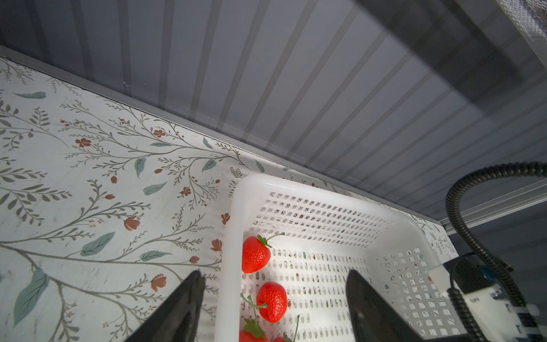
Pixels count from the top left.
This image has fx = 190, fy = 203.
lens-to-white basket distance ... 32.6 cm
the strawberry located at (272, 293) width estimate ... 3.7 cm
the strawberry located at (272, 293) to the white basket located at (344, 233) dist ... 16.1 cm
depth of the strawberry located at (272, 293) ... 22.8 cm
